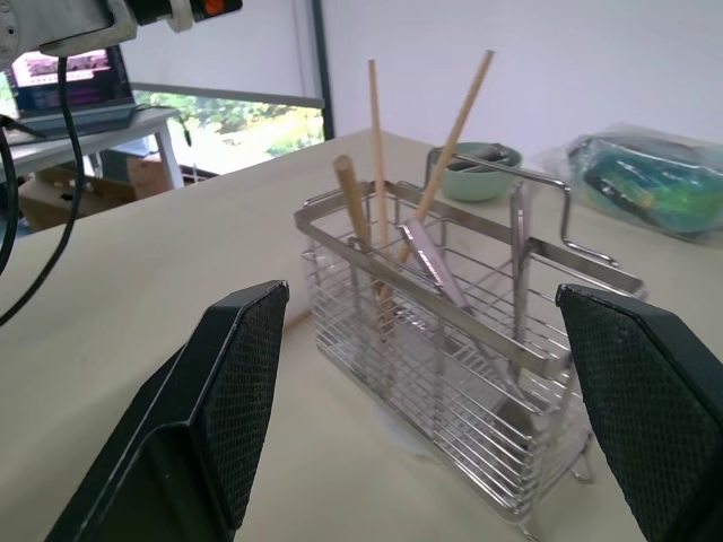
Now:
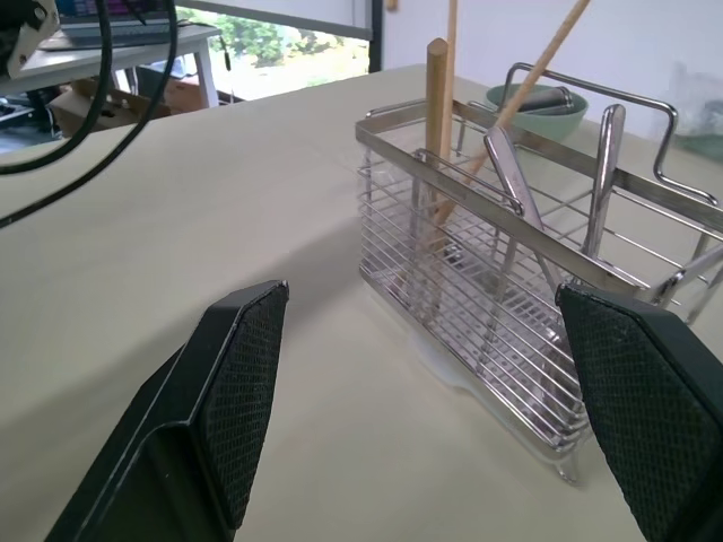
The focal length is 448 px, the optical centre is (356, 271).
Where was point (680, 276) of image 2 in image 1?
hidden
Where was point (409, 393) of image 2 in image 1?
[371, 467]
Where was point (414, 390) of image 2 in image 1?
[375, 463]
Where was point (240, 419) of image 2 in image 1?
on the gripper
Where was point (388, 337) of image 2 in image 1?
[348, 410]
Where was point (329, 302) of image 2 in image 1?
[289, 379]
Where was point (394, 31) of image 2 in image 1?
[344, 99]
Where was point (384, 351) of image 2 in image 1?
[345, 426]
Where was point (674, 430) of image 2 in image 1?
on the gripper
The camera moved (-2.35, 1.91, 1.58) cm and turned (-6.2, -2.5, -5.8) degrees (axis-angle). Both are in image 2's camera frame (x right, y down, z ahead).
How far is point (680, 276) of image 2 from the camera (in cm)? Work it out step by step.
In image 1: hidden, so can't triangulate
Estimated depth ~ 16.7 cm
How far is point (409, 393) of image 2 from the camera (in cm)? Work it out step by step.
In image 1: (371, 467)
Lens distortion: small
Without the rotation = (371, 467) rotated by (6.2, 2.5, 5.8) degrees = (373, 413)
Disparity in x = 373 - 409 = -36 px
Pixels from centre = 373 - 356 = 17 px
Depth = (focal length * move right - pixels from centre * move ahead) / disparity = (448 * (-2.35) - 17 * 1.58) / (-36) = (-1052.8 - 26.86) / (-36) = -1079.66 / (-36) = 30.0 cm
